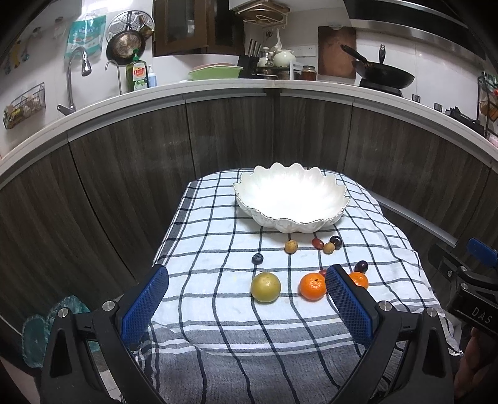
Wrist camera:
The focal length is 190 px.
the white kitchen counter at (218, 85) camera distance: 0.564 m
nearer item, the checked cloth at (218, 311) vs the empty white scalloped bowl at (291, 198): the checked cloth
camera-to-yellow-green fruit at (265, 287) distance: 0.265 m
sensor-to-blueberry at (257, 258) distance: 0.346 m
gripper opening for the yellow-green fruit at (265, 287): 0.047 m
